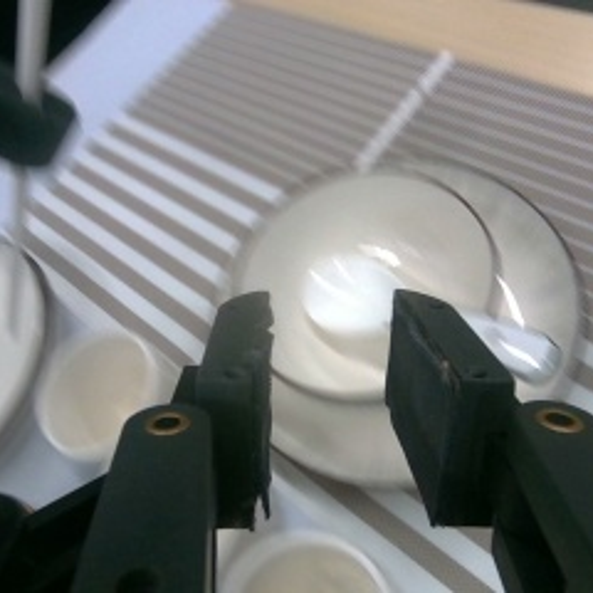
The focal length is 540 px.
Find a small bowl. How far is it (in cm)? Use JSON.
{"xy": [112, 376], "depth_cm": 27.5}
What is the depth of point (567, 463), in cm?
6.0
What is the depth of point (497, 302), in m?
0.211
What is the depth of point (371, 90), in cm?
38.5
